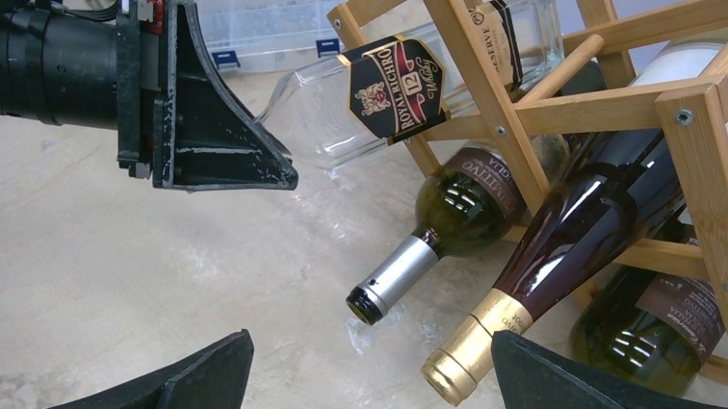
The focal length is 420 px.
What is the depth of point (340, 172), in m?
0.445
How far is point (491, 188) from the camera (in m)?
0.300
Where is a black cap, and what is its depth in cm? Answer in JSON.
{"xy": [363, 307], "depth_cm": 28.6}
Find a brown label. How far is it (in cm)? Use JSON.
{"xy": [477, 163], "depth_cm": 30.7}
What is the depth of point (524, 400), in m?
0.116
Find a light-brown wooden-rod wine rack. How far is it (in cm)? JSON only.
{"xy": [687, 106], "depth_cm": 17.8}
